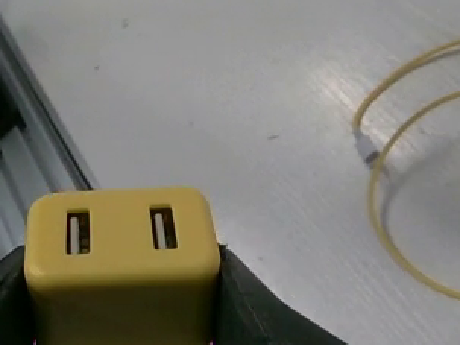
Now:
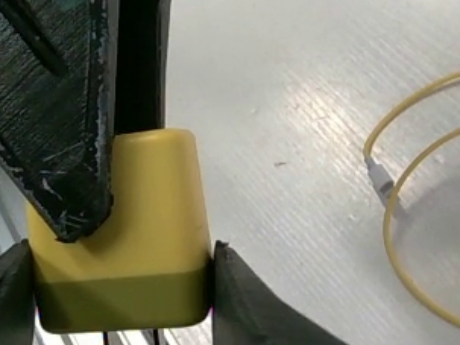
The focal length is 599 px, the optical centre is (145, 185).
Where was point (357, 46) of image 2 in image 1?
[350, 20]
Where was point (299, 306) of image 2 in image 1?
[288, 274]
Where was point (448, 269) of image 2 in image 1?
[431, 237]
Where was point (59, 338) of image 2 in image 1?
hidden
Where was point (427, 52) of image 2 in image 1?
[417, 25]
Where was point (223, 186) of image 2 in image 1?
[219, 160]
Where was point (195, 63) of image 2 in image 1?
[194, 41]
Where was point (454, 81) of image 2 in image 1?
[443, 52]
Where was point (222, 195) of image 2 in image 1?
[217, 168]
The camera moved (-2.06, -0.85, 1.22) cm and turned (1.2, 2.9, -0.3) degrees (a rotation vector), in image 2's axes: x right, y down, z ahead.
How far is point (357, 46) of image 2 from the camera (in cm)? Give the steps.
Match in image 1: (350, 20)
Lens distortion: small
Without the rotation = (350, 20) rotated by (-1.2, -2.9, 0.3) degrees = (316, 37)
Shift in x = 316 - 357 = -41 px
Pixels from centre = 316 - 145 = 171 px
Depth = (focal length * move right - pixels from centre * move ahead) / shift = (599 * (-2.06) - 171 * 1.22) / (-41) = (-1233.94 - 208.62) / (-41) = -1442.56 / (-41) = 35.2 cm
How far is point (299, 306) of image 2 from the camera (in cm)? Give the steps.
Match in image 1: (288, 274)
Lens distortion: small
Without the rotation = (288, 274) rotated by (-1.2, -2.9, 0.3) degrees = (256, 287)
Shift in x = 256 - 299 = -43 px
Pixels from centre = 256 - 145 = 111 px
Depth = (focal length * move right - pixels from centre * move ahead) / shift = (599 * (-2.06) - 111 * 1.22) / (-43) = (-1233.94 - 135.42) / (-43) = -1369.36 / (-43) = 31.8 cm
